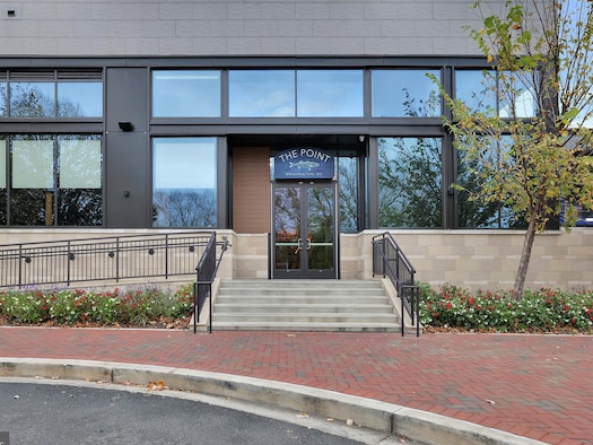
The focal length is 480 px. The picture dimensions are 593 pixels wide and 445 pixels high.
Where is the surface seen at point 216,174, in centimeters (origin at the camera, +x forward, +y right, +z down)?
(1220, -205, -123)

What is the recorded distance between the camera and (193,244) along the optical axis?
11.6 meters

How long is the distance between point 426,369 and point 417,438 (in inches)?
79.0

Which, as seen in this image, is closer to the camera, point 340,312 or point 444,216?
point 340,312

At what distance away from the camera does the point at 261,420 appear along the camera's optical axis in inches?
177

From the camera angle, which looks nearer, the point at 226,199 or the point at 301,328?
the point at 301,328

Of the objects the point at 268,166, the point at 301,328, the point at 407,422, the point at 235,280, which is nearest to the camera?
the point at 407,422

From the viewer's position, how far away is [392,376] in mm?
5639

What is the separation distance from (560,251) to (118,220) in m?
11.1

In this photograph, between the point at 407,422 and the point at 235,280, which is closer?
the point at 407,422

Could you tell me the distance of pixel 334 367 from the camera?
6.06 metres

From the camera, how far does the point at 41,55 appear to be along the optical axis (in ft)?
39.9

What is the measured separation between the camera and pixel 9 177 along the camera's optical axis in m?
12.1

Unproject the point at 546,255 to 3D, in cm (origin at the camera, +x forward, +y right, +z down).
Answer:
(1204, 624, 83)

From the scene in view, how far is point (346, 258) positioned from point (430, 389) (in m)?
7.77

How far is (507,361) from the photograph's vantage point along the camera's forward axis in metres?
6.53

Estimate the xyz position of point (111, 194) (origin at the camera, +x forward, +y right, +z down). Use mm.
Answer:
(12015, -4668, -697)

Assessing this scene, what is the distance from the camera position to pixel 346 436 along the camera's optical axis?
13.6 feet

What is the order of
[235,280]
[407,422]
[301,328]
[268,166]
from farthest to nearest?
[268,166] → [235,280] → [301,328] → [407,422]

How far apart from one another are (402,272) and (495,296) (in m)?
1.87

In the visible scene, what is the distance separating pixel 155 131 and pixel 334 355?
7961 millimetres

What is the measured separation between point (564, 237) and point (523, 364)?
694 centimetres

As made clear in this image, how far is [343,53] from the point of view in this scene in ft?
40.4
